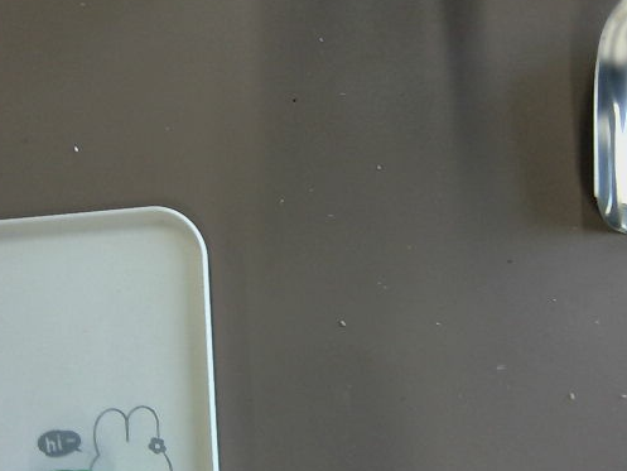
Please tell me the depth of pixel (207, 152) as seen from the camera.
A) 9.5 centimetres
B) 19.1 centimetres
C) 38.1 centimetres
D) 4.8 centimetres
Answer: C
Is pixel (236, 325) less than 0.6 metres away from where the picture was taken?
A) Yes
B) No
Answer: A
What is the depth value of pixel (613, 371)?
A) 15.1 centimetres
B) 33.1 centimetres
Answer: B
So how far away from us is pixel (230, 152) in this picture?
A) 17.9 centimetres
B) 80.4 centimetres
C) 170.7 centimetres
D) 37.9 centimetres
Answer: D
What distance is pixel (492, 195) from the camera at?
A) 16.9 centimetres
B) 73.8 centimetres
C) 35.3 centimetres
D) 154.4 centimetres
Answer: C
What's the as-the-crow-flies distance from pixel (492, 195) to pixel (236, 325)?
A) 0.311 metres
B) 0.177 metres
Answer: B
